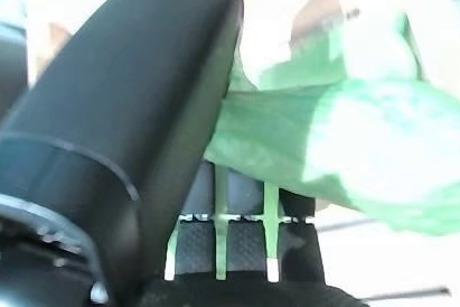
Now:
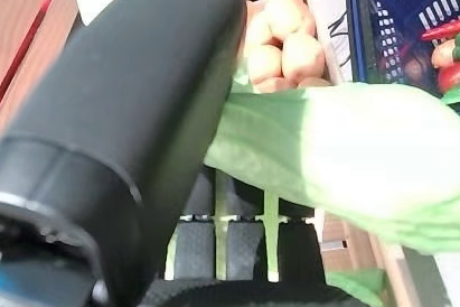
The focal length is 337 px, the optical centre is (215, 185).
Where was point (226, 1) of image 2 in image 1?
on the gripper
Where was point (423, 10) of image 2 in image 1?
out of view
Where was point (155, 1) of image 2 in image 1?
moved
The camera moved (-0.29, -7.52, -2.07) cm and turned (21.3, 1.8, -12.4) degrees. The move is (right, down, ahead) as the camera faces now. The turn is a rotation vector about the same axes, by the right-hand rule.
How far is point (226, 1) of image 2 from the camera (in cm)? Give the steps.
Same point in image 1: it moves with the camera, so can't triangulate
Estimated depth ≈ 8.2 cm
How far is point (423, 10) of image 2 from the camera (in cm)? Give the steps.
Same point in image 1: out of view, so can't triangulate
Estimated depth ≈ 70.0 cm
